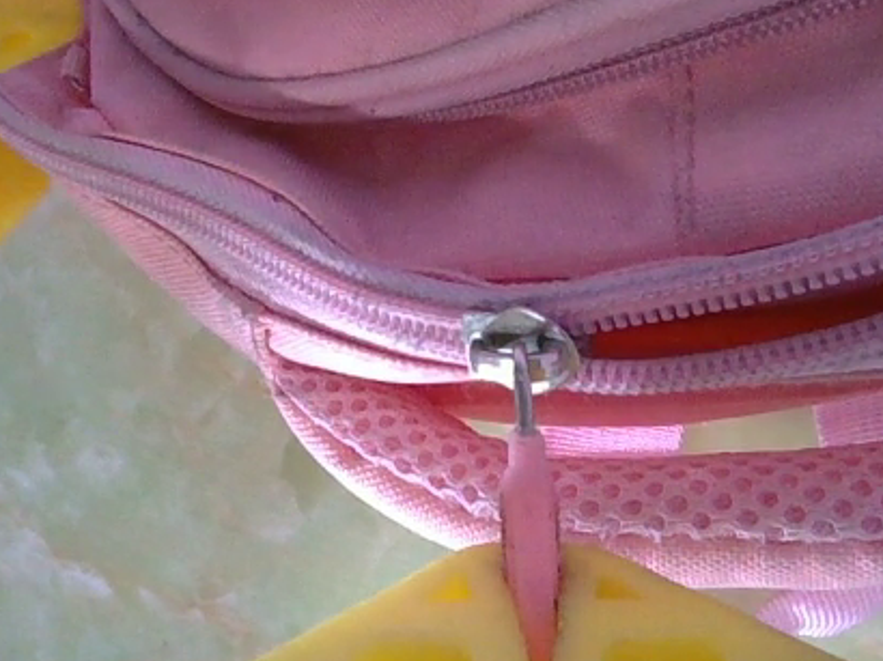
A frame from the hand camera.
> How far are the pincers' tips from the backpack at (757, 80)? Answer in cm. Reply in plain English.
From the end effector fingertips to the backpack it is 8.0 cm.
